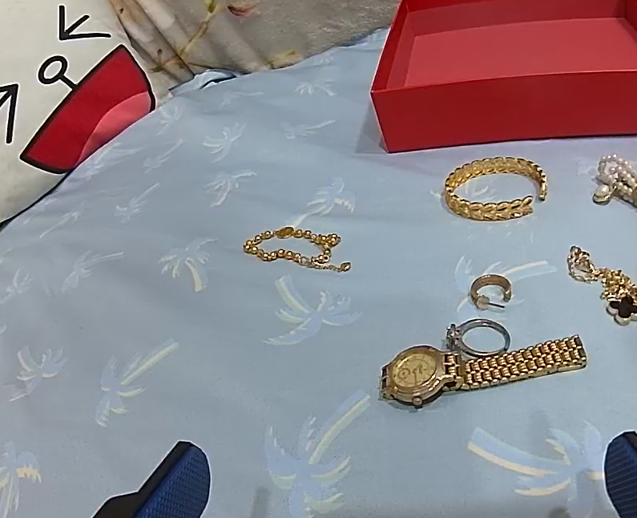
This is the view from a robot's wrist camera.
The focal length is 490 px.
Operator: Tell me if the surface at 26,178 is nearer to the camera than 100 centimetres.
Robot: Yes.
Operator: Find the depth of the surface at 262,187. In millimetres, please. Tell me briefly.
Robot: Along the camera's viewing axis, the surface at 262,187 is 341 millimetres out.
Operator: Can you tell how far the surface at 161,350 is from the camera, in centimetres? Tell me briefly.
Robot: From the viewpoint of this photo, the surface at 161,350 is 22.7 centimetres away.
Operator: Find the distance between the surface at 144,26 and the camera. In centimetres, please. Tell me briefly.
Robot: In camera coordinates, the surface at 144,26 has a depth of 61.3 centimetres.
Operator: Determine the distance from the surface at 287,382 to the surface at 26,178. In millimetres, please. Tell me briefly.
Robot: The surface at 287,382 and the surface at 26,178 sit about 440 millimetres from each other.
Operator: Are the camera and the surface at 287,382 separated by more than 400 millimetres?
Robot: No.
